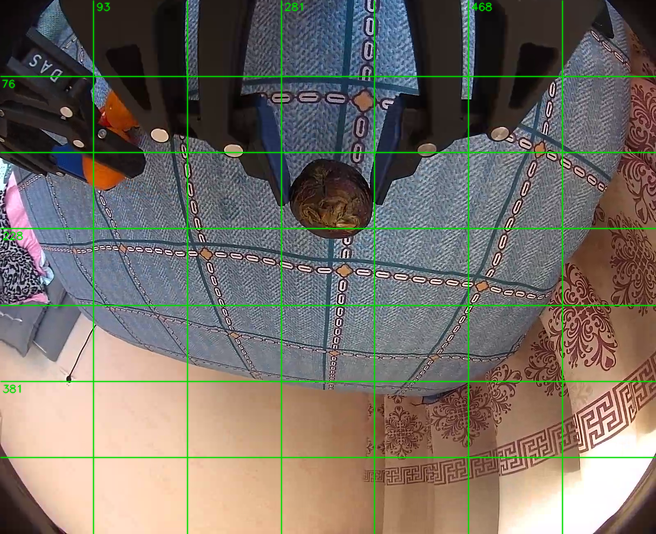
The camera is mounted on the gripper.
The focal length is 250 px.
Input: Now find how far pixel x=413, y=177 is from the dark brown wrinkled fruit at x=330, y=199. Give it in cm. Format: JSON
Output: {"value_cm": 7.2}
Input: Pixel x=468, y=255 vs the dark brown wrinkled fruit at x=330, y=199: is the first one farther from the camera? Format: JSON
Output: {"value": true}
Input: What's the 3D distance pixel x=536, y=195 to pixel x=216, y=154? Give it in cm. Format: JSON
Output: {"value_cm": 23.7}
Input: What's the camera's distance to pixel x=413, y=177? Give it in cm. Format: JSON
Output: {"value_cm": 15.1}
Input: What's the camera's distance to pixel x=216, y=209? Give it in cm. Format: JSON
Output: {"value_cm": 18.5}
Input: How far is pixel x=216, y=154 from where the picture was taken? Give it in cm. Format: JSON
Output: {"value_cm": 15.4}
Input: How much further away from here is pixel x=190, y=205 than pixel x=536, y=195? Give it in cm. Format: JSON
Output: {"value_cm": 4.5}
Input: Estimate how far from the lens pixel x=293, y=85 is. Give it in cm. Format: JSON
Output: {"value_cm": 11.9}
